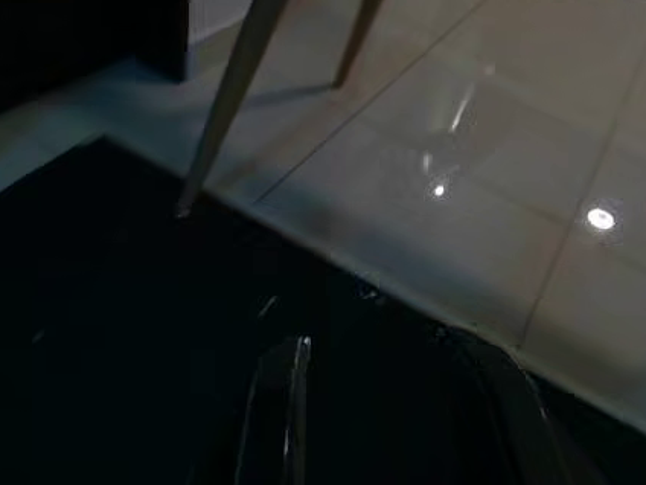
How far away from the viewer does the surface at (253, 208) sit (inches)?
48.0 inches.
I need to know which is nearer the camera, the surface at (357, 49) or the surface at (203, 170).
The surface at (203, 170).
i need the depth for the surface at (530, 353)
(Unit: inches)
44.3 inches.
Which one is farther, camera-wise: the surface at (273, 256) or the surface at (364, 23)?
The surface at (364, 23).
How far away from the viewer does the surface at (47, 343) sit (inches)?
36.8 inches.
Distance, the surface at (364, 23) to the surface at (273, 256) (inches)?
23.5 inches.
